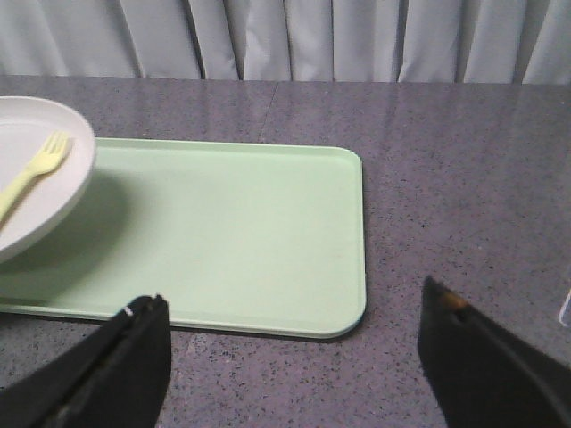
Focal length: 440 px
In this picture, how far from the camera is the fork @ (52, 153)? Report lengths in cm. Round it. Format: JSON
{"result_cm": 41}
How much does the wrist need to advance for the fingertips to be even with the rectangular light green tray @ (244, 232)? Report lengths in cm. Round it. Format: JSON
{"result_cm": 28}
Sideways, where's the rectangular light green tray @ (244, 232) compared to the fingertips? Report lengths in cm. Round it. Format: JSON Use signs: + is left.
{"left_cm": 4}
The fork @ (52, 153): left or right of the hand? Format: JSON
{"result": "left"}
